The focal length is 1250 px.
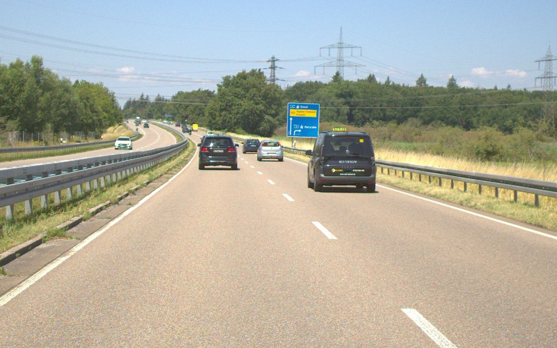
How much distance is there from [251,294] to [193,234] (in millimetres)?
7449

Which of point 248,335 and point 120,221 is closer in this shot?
point 248,335

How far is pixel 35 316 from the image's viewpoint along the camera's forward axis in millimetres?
10511

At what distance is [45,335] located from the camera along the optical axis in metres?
9.52

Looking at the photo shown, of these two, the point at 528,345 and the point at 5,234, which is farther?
the point at 5,234

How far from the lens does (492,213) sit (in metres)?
26.8

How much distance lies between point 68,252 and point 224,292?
4.70 metres

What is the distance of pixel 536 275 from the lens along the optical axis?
1449 cm

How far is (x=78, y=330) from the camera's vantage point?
9.70 meters

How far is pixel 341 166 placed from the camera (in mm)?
35861

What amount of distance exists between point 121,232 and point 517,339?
35.0ft

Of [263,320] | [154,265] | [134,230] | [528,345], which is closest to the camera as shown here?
[528,345]

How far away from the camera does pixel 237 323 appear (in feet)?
33.9

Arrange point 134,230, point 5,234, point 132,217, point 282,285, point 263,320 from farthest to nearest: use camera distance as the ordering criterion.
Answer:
point 132,217
point 134,230
point 5,234
point 282,285
point 263,320

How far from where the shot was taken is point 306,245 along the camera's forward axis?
700 inches

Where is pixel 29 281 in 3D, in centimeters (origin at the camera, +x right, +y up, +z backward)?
(-263, -113, -1316)

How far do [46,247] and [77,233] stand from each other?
1.70 m

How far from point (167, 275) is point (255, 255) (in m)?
2.66

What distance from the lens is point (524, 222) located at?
24123mm

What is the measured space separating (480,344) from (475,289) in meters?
3.62

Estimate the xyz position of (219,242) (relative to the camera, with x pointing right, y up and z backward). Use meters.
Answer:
(-0.87, -0.99, -18.25)

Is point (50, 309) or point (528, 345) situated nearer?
point (528, 345)

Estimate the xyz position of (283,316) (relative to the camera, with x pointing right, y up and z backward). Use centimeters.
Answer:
(4, -121, -1065)
